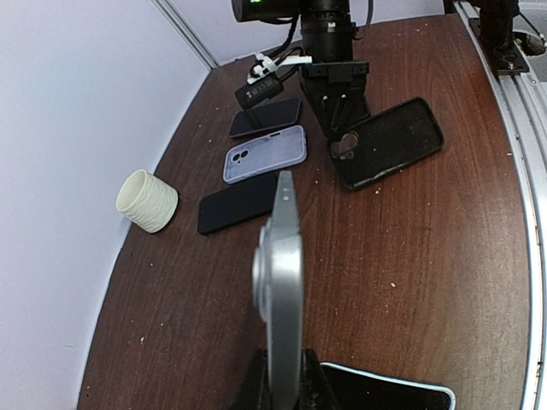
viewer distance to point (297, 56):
282 millimeters
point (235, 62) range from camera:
744 millimeters
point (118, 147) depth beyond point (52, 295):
146 millimeters
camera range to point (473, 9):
434 millimeters
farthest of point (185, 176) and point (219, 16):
Point (219, 16)
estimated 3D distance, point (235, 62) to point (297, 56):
554 millimeters
